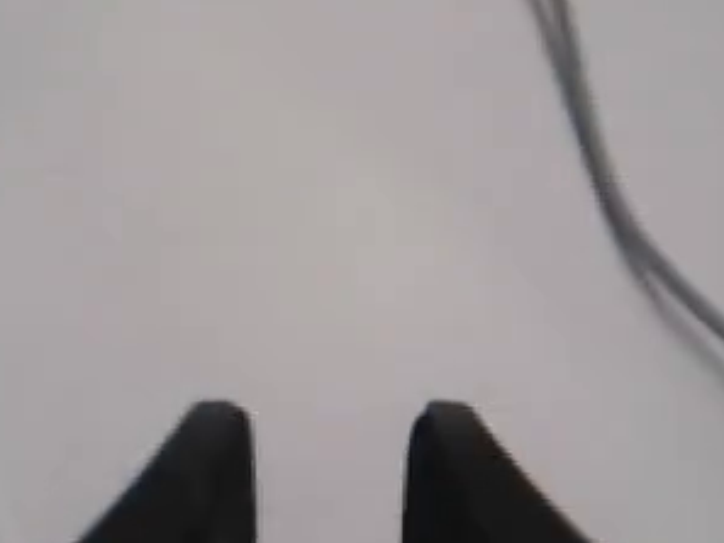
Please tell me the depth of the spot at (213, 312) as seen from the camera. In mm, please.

About 384 millimeters from the camera.

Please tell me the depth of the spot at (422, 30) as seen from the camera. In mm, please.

About 464 millimeters from the camera.

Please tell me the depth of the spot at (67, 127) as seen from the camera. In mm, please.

About 402 millimeters from the camera.

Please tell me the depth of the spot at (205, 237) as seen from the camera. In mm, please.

About 395 millimeters from the camera.

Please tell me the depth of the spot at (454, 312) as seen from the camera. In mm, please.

About 408 millimeters from the camera.

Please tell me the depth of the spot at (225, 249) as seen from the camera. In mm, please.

About 395 millimeters from the camera.

